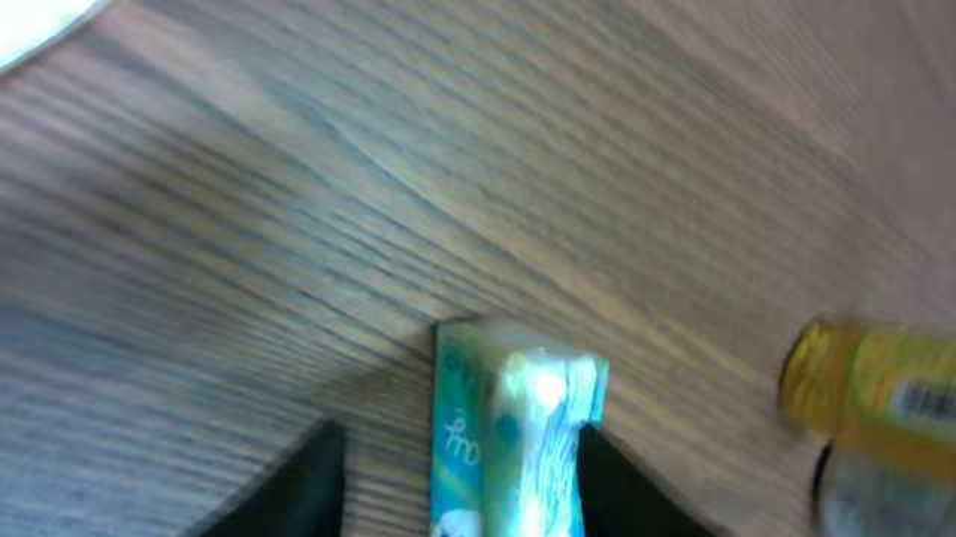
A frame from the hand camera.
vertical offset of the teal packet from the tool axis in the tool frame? Shift 4 millimeters up to line up.
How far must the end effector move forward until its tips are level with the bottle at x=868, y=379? I'd say 97 millimeters.
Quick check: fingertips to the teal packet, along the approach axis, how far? Approx. 14 millimeters.
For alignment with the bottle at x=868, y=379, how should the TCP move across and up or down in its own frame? It's 169 millimeters right and 59 millimeters down.
